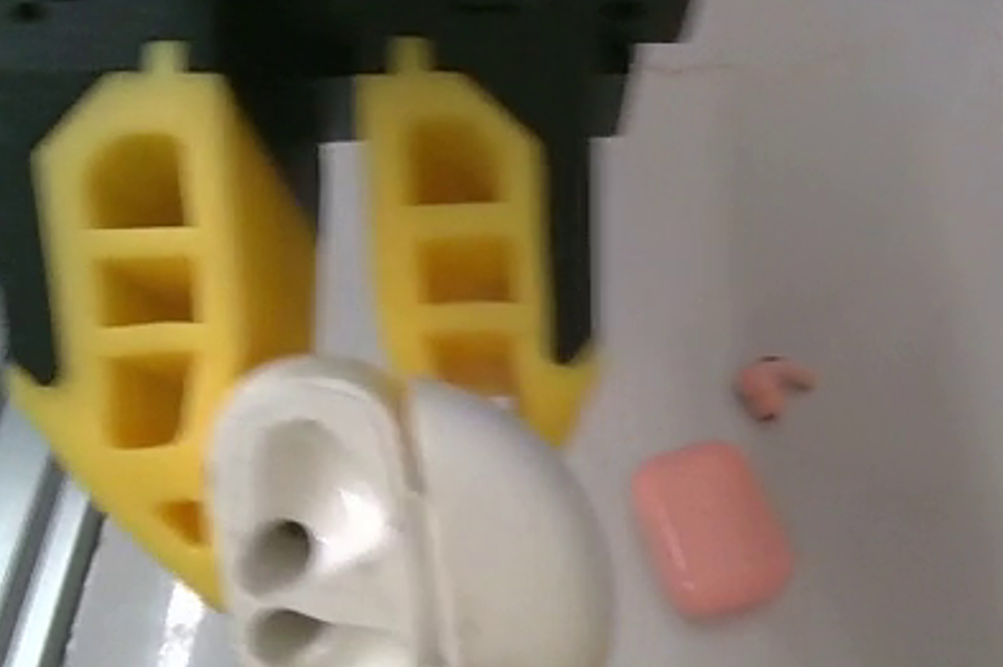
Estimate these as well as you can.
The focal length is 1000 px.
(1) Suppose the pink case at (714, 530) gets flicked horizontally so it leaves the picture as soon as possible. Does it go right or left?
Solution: right
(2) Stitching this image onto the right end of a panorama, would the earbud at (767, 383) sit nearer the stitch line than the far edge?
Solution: no
